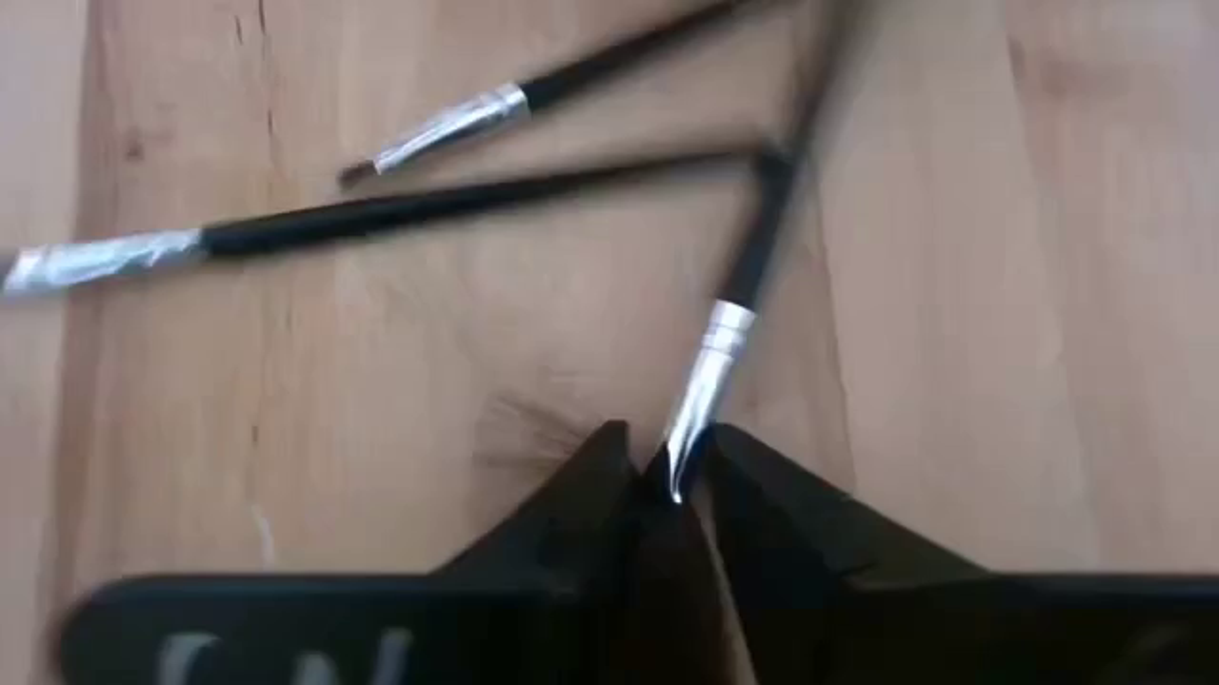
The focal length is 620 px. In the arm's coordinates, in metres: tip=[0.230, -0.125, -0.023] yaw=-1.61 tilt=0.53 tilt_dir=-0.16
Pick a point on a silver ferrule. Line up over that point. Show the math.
Silver ferrule: pixel (734, 313)
Spot straight below the gripper: (671, 455)
Offset right in the picture ≈ 0.010 m
Offset up in the picture ≈ 0.023 m
Picture right, in the arm's axes = (cos(yaw), sin(yaw)) = (cos(-1.61), sin(-1.61)) = (-0.039, -0.999)
Picture up, in the arm's axes = (-sin(yaw), cos(yaw)) = (0.999, -0.039)
Move = offset right × picture right + offset up × picture up = 0.010 × (-0.039, -0.999) + 0.023 × (0.999, -0.039) = (0.023, -0.011) m
Target = tip + move = (0.230, -0.125) + (0.023, -0.011) = (0.253, -0.136) m
Distance to move = √(0.023² + (-0.011)²) = 0.025 m
Already lined up (within 0.02 m)? 0.025 ≥ 0.02, so no
